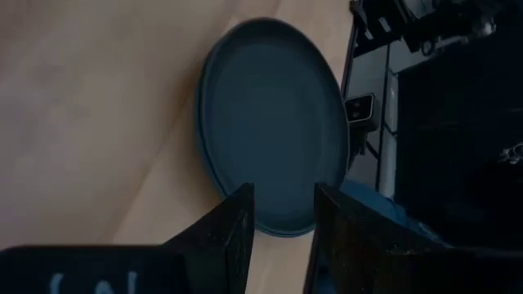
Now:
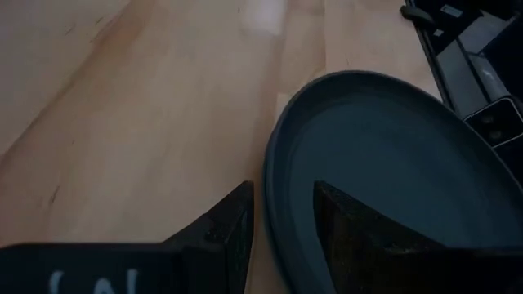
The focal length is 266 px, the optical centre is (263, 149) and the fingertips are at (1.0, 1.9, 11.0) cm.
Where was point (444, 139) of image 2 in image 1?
[325, 105]
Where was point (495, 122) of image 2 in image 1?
[359, 107]
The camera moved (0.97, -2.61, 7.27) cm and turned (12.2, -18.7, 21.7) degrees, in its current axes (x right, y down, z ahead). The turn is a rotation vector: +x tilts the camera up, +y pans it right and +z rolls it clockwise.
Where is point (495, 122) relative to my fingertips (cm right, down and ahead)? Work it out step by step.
In image 1: (359, 107)
Lens distortion: too large to triangulate
Depth by eye ≈ 23.8 cm
Right of the camera ≈ 21.2 cm
Down from the camera ≈ -2.5 cm
From the fingertips = (right, down, depth) − fingertips = (21.2, -2.5, 23.8) − (1.0, 1.9, 11.0) = (20.2, -4.4, 12.8) cm
Between the fingers? no
